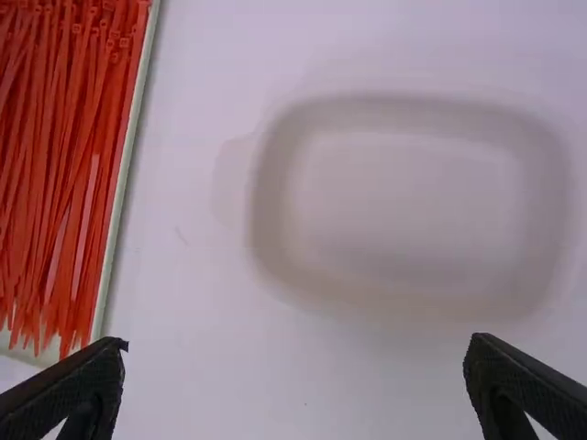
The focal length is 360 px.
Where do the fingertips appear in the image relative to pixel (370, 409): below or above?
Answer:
Above
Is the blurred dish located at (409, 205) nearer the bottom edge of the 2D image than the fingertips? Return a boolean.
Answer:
False
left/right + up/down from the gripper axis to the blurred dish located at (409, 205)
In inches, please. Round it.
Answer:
right by 3, down by 1
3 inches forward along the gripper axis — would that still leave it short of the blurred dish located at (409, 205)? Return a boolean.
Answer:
True
